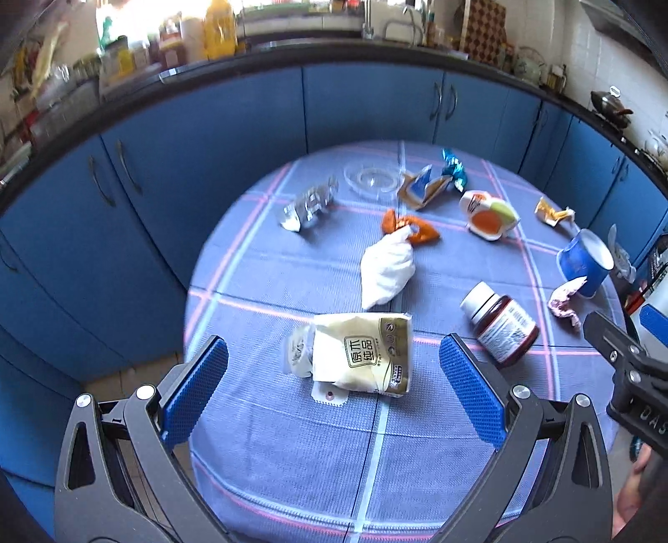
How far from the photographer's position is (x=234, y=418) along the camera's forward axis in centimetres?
15.5

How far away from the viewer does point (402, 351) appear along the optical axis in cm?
15.4

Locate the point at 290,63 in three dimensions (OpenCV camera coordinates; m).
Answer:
(-0.074, -0.355, 0.335)

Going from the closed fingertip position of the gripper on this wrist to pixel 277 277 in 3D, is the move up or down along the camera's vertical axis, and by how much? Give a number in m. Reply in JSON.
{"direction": "up", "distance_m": 0.027}

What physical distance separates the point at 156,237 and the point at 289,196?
1.131 ft

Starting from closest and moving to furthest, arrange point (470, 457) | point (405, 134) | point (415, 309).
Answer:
point (470, 457) < point (415, 309) < point (405, 134)

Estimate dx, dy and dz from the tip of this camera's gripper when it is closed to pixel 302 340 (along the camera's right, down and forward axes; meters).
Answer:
(-0.021, 0.015, 0.045)

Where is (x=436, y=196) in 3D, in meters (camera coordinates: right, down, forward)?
(0.139, -0.098, 0.319)

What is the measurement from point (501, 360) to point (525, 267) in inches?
5.72

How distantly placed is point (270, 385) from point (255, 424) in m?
0.033

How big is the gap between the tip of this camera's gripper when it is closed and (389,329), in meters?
0.045

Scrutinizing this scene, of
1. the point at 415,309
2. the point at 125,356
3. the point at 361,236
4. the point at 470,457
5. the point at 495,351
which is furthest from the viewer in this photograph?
the point at 125,356

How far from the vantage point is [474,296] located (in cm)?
18.4

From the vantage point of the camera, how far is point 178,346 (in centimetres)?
73.3

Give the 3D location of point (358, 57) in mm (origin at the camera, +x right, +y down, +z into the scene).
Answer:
(48, -408, 370)

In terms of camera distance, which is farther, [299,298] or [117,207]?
[117,207]

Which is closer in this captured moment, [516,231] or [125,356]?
[516,231]

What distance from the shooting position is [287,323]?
0.677 feet

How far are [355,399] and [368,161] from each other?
1.089 ft

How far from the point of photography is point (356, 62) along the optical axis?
0.379 m

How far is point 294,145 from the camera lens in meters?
0.464

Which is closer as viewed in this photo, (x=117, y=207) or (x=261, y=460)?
(x=261, y=460)

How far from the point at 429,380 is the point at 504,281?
0.141 metres

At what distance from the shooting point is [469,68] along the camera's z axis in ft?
1.526

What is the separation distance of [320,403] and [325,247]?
0.494ft

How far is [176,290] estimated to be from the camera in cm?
57.3

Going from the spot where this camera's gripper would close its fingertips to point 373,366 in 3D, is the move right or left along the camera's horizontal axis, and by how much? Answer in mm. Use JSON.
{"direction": "right", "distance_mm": 28}
